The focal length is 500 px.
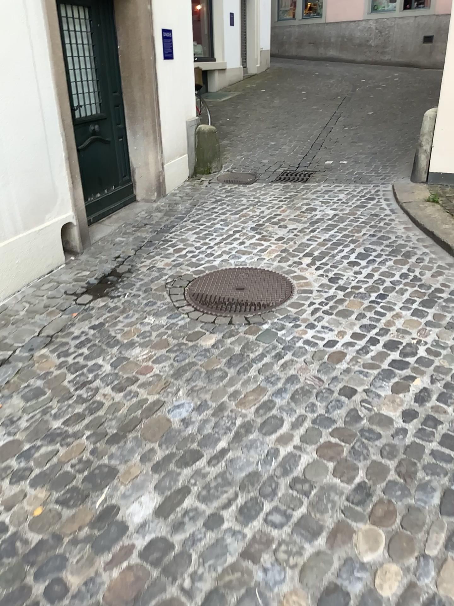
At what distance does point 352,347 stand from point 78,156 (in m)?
3.04

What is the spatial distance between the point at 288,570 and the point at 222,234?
3.08 meters

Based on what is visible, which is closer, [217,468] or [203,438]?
[217,468]

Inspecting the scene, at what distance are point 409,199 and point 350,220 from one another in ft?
2.54

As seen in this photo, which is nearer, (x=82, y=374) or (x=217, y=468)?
(x=217, y=468)

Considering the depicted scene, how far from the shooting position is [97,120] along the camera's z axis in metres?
4.54

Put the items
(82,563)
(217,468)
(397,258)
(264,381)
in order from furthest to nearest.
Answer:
1. (397,258)
2. (264,381)
3. (217,468)
4. (82,563)

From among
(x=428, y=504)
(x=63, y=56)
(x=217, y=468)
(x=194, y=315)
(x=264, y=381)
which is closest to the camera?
(x=428, y=504)

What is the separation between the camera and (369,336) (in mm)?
2711

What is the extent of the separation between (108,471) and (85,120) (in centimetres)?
345

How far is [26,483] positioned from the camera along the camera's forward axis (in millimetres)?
1885

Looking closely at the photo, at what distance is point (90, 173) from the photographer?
4535 mm

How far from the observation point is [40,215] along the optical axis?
3.50 metres

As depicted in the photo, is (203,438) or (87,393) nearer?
(203,438)

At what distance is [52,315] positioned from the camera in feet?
10.1

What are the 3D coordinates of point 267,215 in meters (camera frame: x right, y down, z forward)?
(0.38, -0.75, 4.67)

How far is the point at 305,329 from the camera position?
281 centimetres

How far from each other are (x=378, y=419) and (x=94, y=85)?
149 inches

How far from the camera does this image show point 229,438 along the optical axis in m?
2.05

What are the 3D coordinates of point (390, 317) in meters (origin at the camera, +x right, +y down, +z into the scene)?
(0.94, 0.12, 2.88)

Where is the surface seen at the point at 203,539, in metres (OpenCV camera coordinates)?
(-0.07, 0.79, 1.62)

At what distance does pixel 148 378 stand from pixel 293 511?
1.02 meters

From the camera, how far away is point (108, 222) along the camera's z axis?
464 cm
